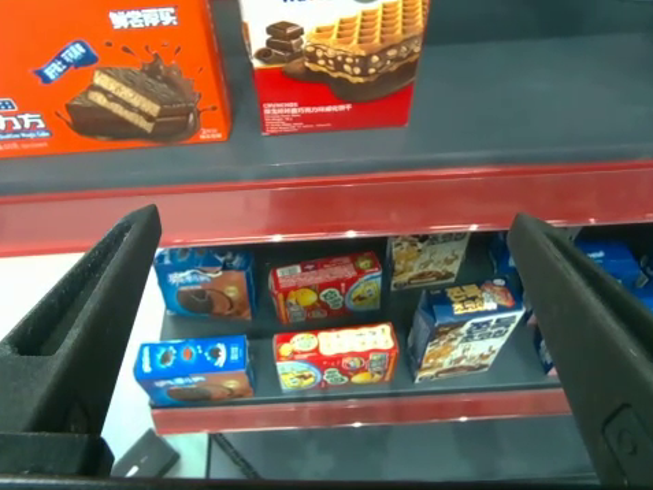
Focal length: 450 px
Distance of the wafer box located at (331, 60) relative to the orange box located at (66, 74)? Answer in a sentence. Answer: A string stretched from the orange box located at (66, 74) to the wafer box located at (331, 60) would measure 14.0cm.
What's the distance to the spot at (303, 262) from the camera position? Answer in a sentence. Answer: Seen from the camera, the spot at (303, 262) lies at a depth of 58.3cm.
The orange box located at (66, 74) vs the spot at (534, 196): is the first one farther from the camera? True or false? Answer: false
